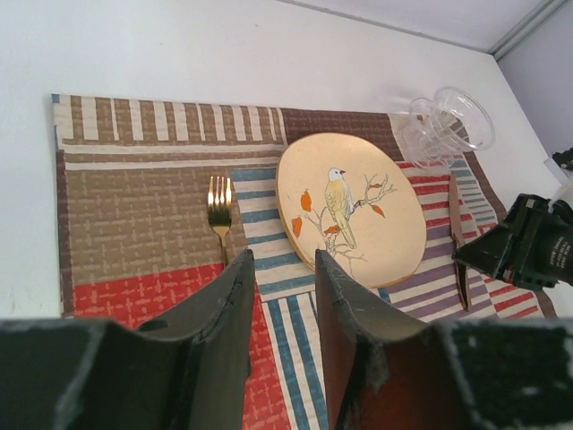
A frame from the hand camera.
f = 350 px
Euclidean distance to the fork located at x=219, y=196 from fingertips - 22.8 cm.
the knife lateral offset relative to the gripper - 24.9 cm to the right.
left or right from the gripper to the placemat located at x=136, y=160 - Left.
the plate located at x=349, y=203 lateral offset relative to the gripper - 7.7 cm to the right.
depth of the placemat located at x=136, y=160 - 34.8 cm.
